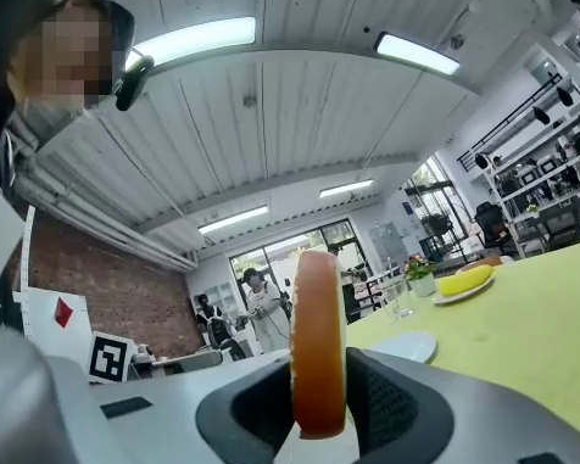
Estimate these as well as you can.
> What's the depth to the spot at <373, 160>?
About 3.30 meters.
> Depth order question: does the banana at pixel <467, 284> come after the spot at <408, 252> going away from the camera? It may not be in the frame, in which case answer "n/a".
No.
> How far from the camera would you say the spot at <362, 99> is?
It's roughly 2.03 meters from the lens.
